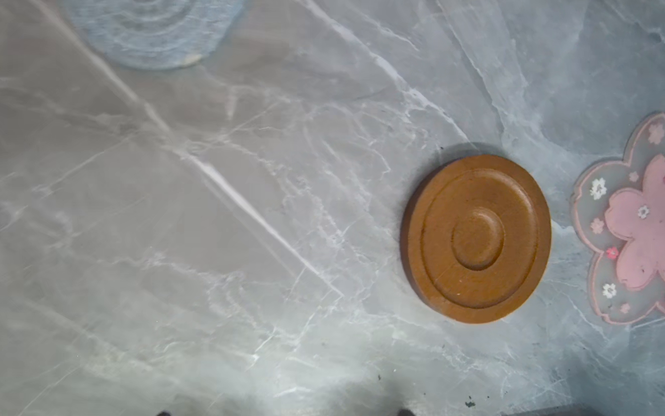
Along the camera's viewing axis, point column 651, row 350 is 306 millimeters out.
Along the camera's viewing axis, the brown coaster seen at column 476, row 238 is 255 millimeters out.
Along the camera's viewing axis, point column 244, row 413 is 210 millimeters out.
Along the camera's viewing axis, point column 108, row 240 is 188 millimeters out.
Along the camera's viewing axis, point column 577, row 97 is 285 millimeters out.
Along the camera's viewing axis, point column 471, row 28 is 260 millimeters out.
